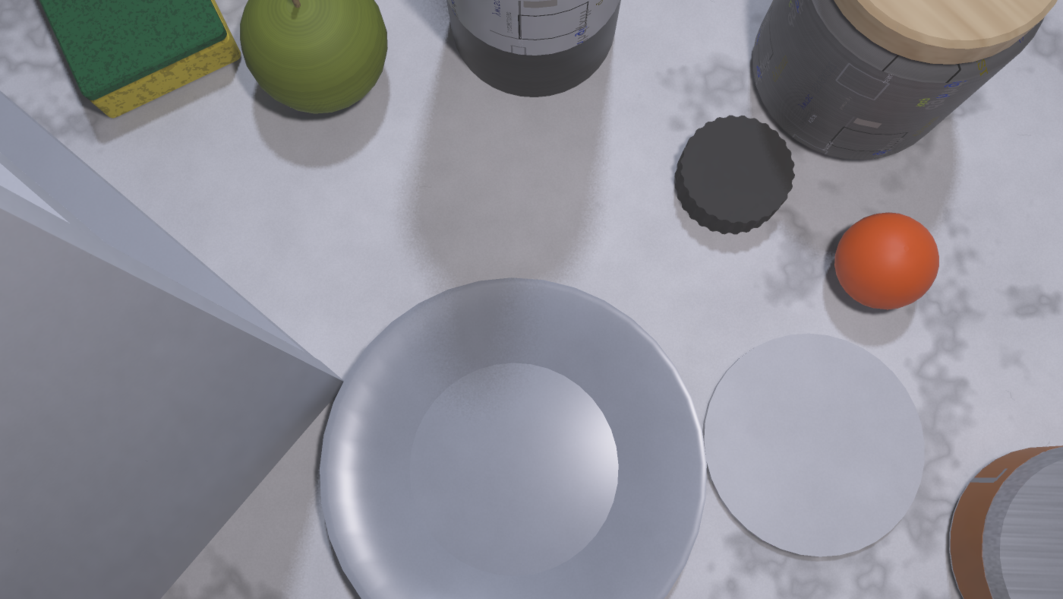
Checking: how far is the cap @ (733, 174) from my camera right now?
Its depth is about 36.6 cm.
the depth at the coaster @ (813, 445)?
Its depth is about 35.6 cm.
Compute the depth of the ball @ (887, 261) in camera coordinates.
Estimated at 33.7 cm.
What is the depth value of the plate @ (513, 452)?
Approximately 35.6 cm.
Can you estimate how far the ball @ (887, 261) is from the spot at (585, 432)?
Estimated: 13.7 cm.
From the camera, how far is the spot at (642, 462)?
Roughly 35.0 cm from the viewpoint.
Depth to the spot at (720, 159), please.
Looks like 36.7 cm.
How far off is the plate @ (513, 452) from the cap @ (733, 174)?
Looks like 14.9 cm.
